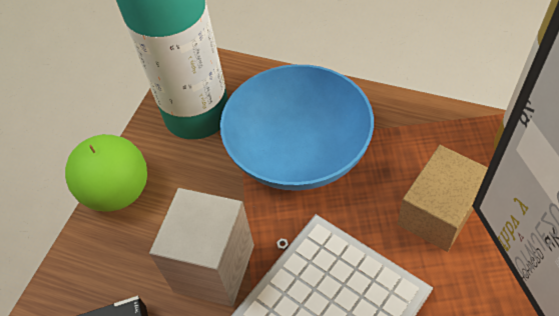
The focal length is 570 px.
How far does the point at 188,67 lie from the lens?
0.543 metres

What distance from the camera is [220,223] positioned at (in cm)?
46.7

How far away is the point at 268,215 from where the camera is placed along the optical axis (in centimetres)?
56.6

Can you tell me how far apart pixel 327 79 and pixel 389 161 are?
11.1cm

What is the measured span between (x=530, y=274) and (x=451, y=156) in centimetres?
16.2

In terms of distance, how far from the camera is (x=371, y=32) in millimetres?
1865

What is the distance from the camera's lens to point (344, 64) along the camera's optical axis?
1792 millimetres

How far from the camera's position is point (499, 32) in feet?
5.983

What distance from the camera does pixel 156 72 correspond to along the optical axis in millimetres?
548

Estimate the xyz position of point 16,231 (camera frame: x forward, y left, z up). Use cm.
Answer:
(153.2, 70.0, -19.7)

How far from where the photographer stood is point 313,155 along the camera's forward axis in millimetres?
599

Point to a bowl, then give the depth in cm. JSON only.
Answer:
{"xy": [297, 126], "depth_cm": 62.3}

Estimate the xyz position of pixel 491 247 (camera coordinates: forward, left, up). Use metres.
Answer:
(0.528, -0.201, -0.085)
